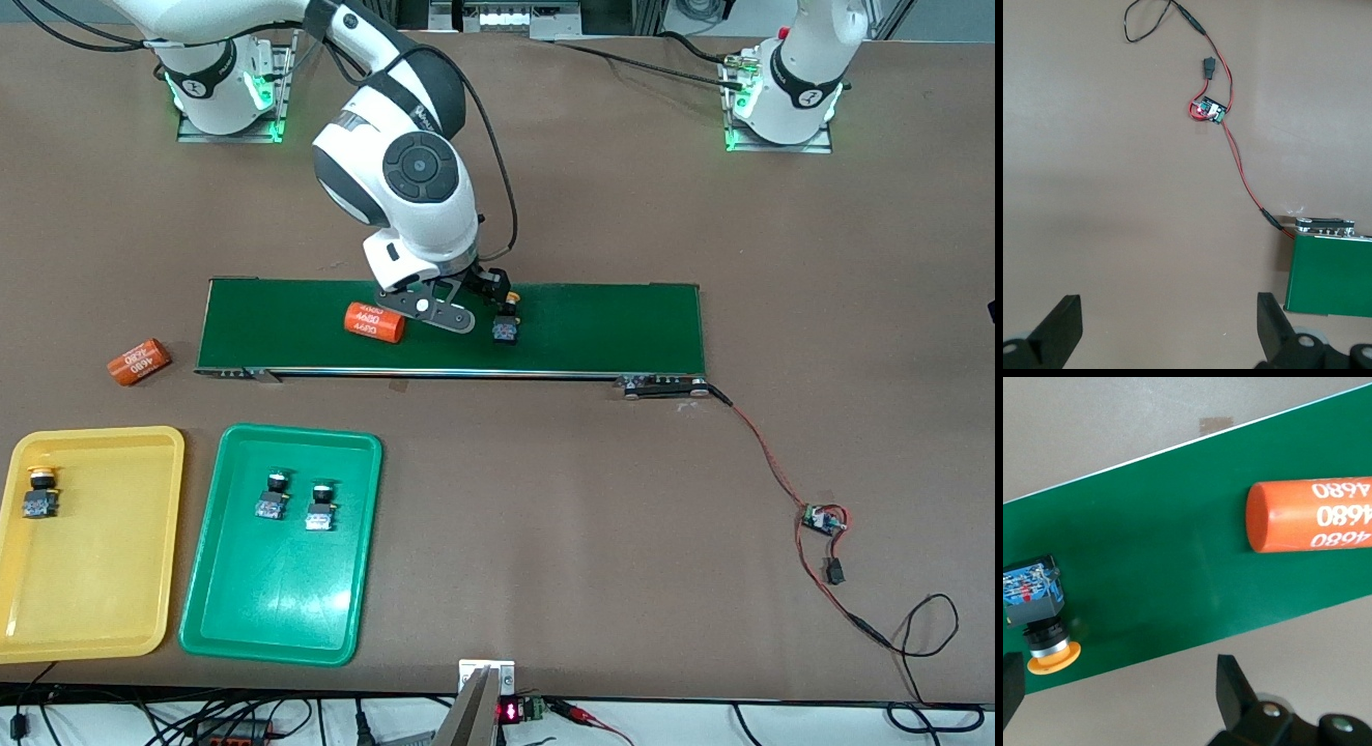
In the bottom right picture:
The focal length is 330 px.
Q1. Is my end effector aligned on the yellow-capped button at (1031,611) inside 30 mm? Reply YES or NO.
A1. NO.

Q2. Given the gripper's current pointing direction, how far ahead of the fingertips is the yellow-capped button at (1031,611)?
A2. 0.056 m.

